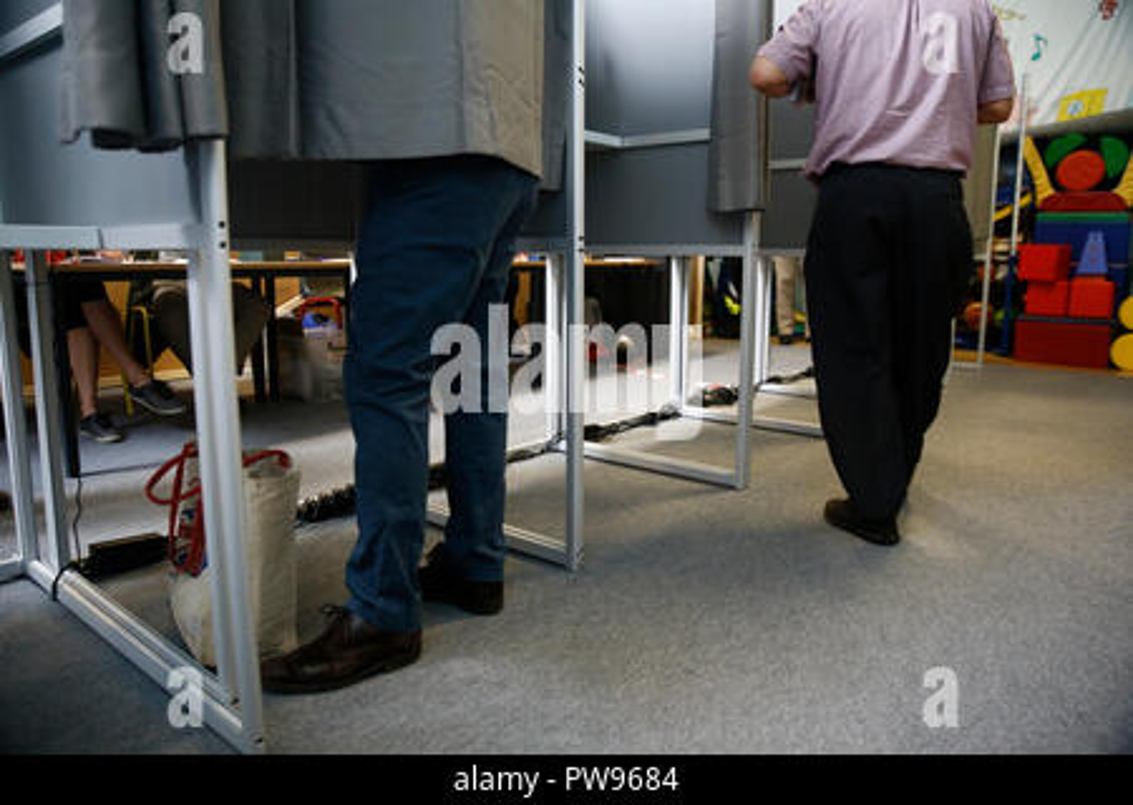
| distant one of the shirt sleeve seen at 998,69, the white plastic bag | the shirt sleeve |
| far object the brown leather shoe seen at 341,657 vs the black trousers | the black trousers |
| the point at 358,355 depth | 205 centimeters |
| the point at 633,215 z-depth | 335 centimeters |
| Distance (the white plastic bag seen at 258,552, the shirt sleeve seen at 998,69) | 203 centimeters |
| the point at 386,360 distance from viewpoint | 203 centimeters |
